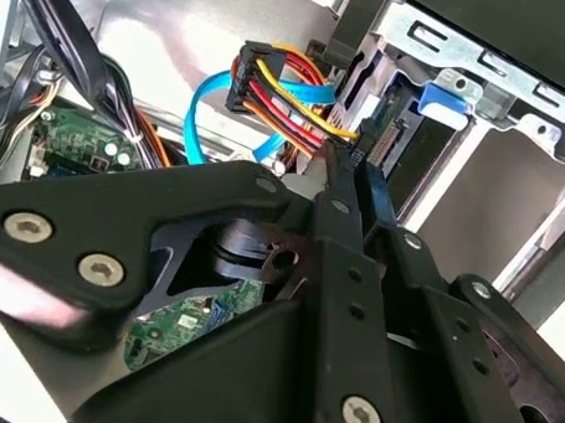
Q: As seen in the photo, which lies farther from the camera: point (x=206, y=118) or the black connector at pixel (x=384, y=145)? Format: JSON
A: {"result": "point (x=206, y=118)"}
